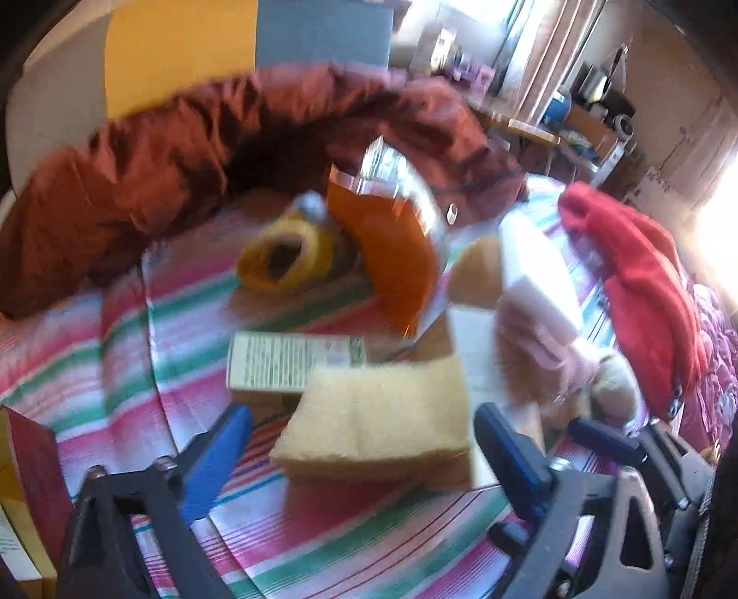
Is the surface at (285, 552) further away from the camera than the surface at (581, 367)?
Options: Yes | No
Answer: No
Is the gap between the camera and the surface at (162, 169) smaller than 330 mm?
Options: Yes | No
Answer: Yes
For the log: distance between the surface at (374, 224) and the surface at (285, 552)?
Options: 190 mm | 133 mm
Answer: 190 mm
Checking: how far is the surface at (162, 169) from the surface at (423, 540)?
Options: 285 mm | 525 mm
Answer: 285 mm
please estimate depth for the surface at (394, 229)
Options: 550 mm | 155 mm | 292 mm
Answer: 155 mm
